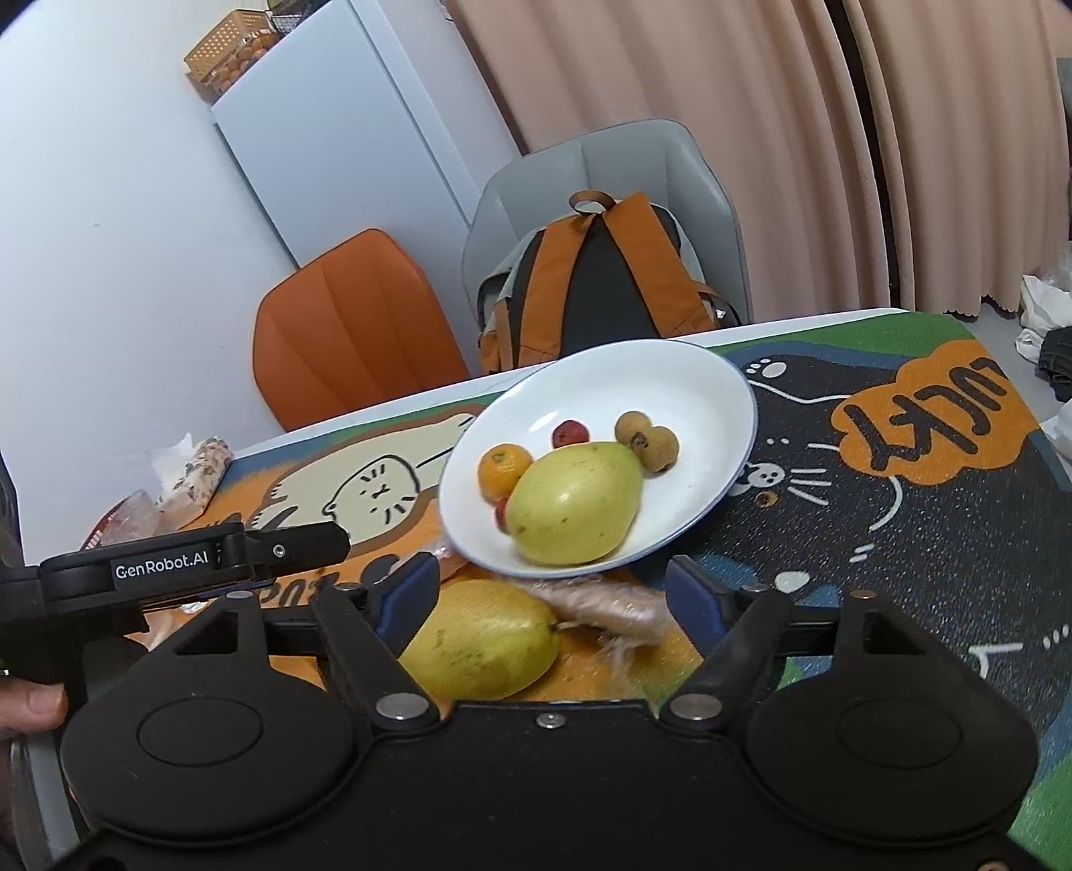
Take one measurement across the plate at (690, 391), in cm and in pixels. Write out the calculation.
True size: about 20.1 cm
Opposite edges: (446, 535), (748, 384)
Size in the image = sqrt((748 - 446)^2 + (535 - 384)^2) = 338 px
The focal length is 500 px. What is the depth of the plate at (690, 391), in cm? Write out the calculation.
Distance = focal length * true size / size in the image = 500 * 20.1 / 338 = 29.7 cm
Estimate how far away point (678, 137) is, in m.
0.62
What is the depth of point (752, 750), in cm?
4.6
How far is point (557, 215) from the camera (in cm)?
77.0
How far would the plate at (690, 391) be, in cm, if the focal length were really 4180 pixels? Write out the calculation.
Distance = focal length * true size / size in the image = 4180 * 20.1 / 338 = 248.6 cm
